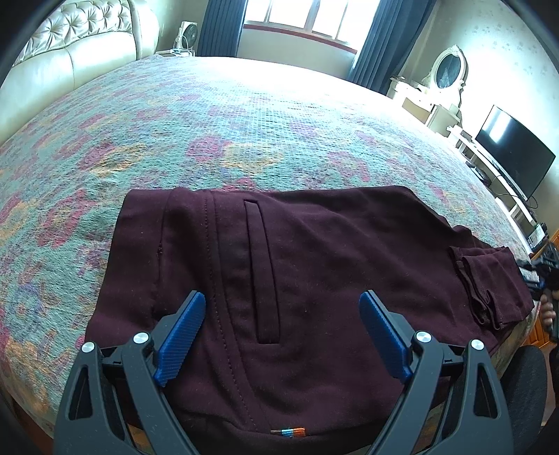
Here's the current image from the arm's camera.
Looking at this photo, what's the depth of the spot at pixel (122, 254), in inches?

4.5 in.

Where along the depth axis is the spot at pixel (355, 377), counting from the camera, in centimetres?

10.4 cm.

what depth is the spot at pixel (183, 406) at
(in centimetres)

7.5 cm.

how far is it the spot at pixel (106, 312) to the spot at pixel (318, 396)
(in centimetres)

13.0 cm.

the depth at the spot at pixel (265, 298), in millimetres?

122 mm.

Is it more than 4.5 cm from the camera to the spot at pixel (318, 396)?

Yes.

